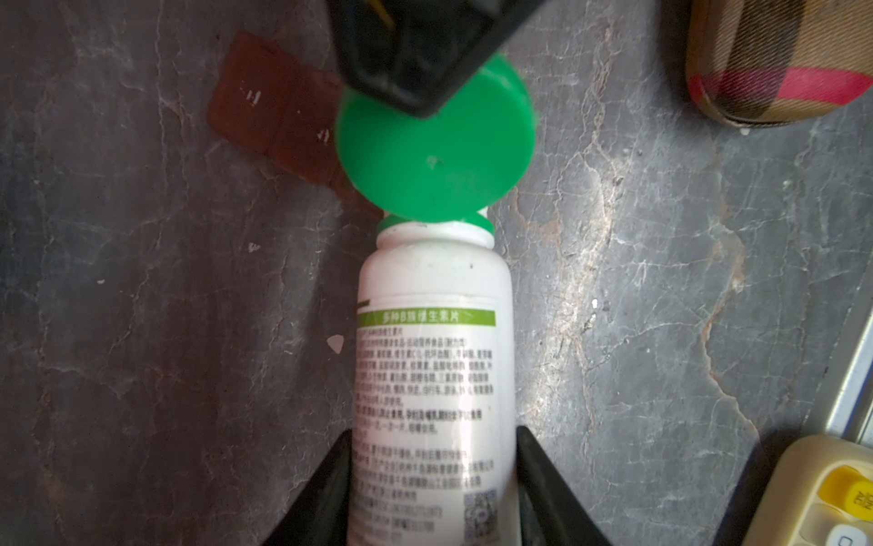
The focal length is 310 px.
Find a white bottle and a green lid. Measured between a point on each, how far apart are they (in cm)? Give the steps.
White bottle: pixel (434, 487), depth ≈ 6.8 cm
Green lid: pixel (434, 167), depth ≈ 6.3 cm
Gap across the image ≈ 6.4 cm
Depth gap = 6.8 - 6.3 = 0.5 cm
Total distance = sqrt(gap across the image^2 + depth gap^2) = sqrt(6.4^2 + 0.5^2) = 6.4 cm
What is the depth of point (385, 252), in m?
0.09
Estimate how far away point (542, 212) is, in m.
0.15
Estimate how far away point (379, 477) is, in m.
0.07
